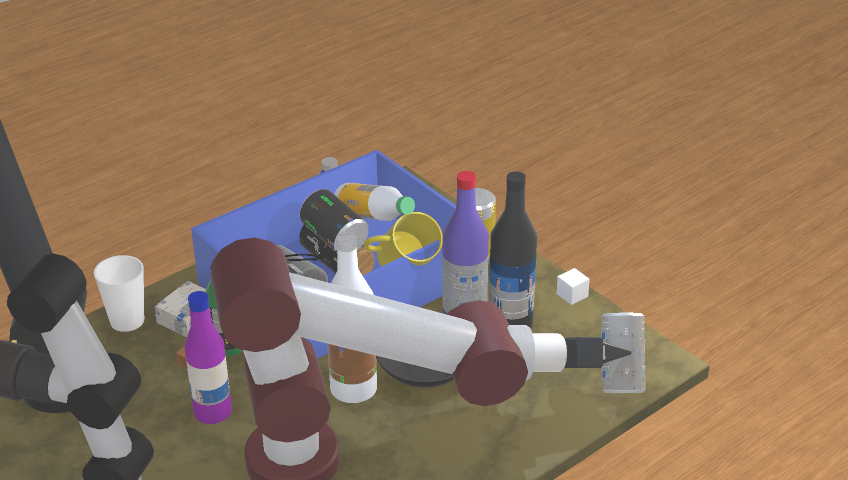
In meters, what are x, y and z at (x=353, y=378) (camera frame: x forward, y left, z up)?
(2.211, 0.111, -0.218)

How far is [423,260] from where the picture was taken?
92.87 inches

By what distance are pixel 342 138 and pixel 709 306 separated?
127.9cm

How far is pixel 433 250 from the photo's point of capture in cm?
238.6

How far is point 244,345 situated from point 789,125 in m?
2.82

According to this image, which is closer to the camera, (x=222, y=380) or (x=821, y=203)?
(x=222, y=380)

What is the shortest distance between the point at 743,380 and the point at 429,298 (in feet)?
4.06

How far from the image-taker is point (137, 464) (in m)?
1.96

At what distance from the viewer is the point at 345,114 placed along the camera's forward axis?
14.402 ft

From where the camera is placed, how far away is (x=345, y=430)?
2.19 meters

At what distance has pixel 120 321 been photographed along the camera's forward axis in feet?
7.78

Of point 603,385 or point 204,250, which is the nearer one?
point 603,385

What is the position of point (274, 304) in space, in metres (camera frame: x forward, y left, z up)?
(1.877, 0.200, -0.086)

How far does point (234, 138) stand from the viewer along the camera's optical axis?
4281 mm

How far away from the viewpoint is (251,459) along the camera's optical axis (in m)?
2.09

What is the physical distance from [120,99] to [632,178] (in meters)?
1.64

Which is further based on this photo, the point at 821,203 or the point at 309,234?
the point at 821,203
